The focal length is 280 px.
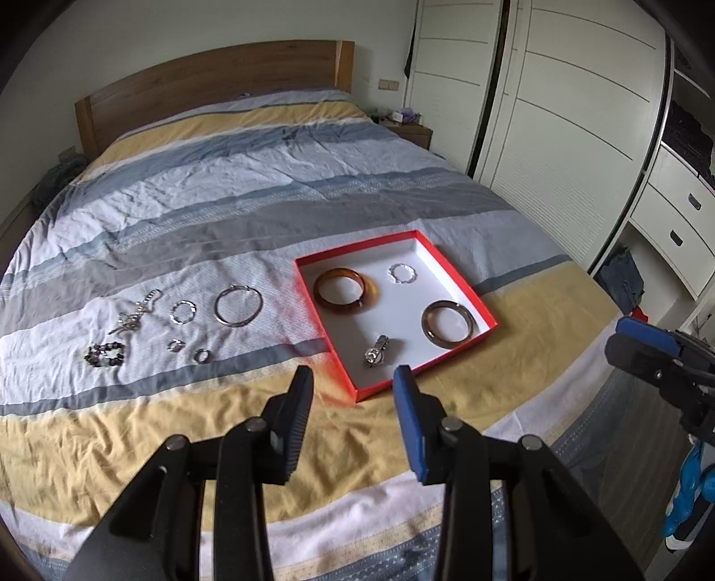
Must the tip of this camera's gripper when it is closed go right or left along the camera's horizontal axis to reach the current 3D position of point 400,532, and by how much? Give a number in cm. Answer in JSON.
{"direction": "right", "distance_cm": 4.3}

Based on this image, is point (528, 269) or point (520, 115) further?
point (520, 115)

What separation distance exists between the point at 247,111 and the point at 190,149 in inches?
17.56

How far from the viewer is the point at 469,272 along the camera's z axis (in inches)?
16.84

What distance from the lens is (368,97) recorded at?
160.7 centimetres

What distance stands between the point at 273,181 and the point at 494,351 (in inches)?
23.75

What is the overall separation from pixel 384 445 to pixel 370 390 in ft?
0.20

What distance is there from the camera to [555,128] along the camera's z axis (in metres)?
0.82

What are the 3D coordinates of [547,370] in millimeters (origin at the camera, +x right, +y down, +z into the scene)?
(276, 99, 312)

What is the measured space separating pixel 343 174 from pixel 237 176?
0.943 ft

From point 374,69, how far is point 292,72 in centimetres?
61.9

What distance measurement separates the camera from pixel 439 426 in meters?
0.08

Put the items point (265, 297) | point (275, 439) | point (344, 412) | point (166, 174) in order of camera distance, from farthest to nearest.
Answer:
point (166, 174) > point (265, 297) > point (344, 412) > point (275, 439)

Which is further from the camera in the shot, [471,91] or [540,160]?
[471,91]

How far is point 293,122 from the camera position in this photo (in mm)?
1108

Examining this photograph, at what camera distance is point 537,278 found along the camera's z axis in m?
0.44

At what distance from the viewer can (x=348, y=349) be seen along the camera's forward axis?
326 millimetres

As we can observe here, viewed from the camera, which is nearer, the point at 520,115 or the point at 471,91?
the point at 520,115

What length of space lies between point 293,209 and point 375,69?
5.781ft

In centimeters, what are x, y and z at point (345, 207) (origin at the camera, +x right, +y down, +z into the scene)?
(-1.8, -19.1, 53.8)

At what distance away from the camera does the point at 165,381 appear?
0.868ft

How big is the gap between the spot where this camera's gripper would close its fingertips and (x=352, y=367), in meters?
0.18

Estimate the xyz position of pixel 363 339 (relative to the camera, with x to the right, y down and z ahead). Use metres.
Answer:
(0.011, 0.048, 0.337)

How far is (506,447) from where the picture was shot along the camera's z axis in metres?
0.07

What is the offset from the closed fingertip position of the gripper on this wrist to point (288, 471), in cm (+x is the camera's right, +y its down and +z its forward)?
(-1.9, 1.5, -6.3)

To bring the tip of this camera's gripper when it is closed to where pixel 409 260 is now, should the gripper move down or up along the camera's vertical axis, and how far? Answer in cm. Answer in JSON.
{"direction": "up", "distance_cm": 10.0}

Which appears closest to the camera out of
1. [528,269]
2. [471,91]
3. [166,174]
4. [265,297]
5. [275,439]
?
[275,439]
